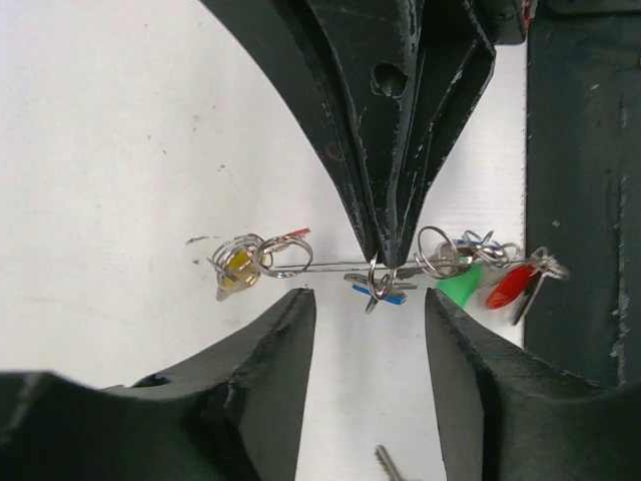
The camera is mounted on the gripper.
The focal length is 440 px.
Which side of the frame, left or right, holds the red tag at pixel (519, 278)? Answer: right
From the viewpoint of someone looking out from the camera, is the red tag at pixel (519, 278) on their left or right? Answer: right
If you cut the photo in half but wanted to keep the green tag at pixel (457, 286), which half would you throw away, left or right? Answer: left
